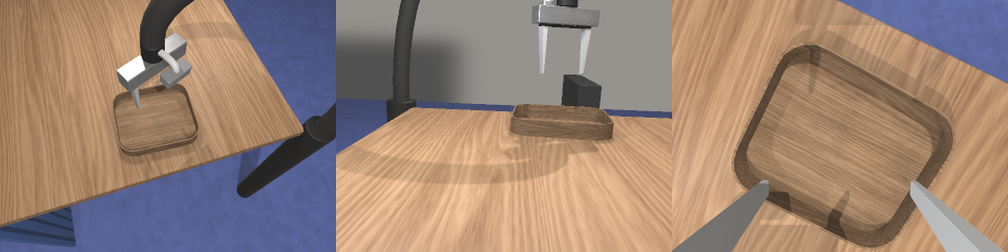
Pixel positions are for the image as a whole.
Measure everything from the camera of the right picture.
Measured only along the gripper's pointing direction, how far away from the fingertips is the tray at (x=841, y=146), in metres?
0.131 m
